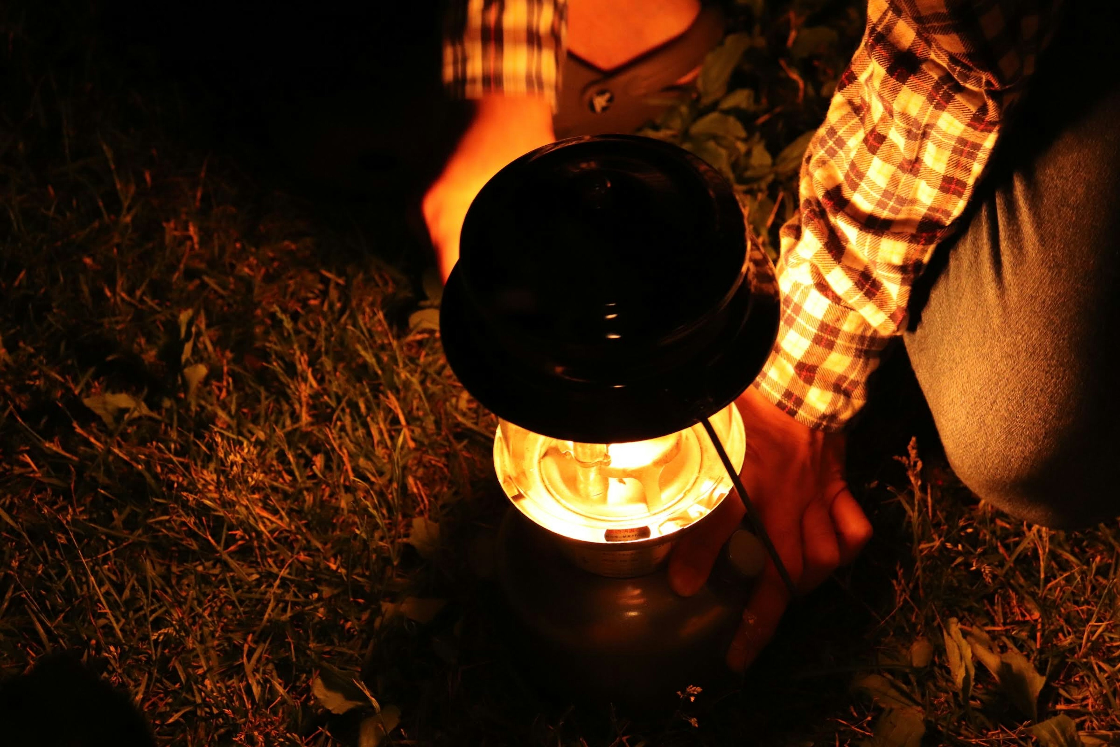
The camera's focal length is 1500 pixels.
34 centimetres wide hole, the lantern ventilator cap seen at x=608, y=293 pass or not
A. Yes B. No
A

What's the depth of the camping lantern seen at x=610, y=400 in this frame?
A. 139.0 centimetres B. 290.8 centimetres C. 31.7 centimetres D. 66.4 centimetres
D

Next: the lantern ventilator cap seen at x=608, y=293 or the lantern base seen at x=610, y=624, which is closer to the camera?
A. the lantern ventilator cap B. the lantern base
A

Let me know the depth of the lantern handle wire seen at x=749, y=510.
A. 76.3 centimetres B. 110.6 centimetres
A

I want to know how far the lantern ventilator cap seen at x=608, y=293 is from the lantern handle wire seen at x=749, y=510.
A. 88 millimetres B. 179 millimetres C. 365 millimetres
B

